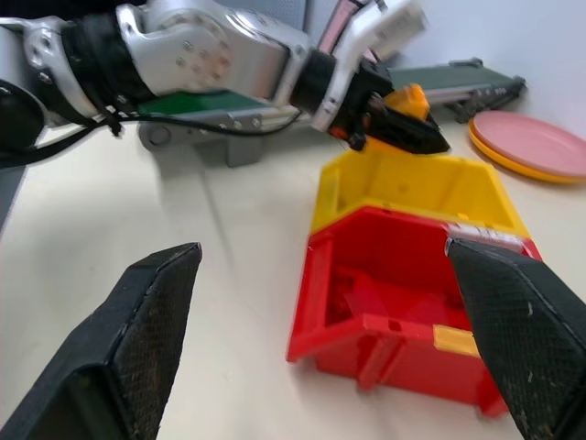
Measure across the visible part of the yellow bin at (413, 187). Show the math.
Actual size ≈ 17.7 cm
Opposite edges: (318, 186), (503, 189)
Size in the image = sqrt((503 - 318)^2 + (189 - 186)^2) = 185 px
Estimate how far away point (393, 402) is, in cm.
24.7
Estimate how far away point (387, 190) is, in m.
0.40
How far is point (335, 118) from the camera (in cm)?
28.1
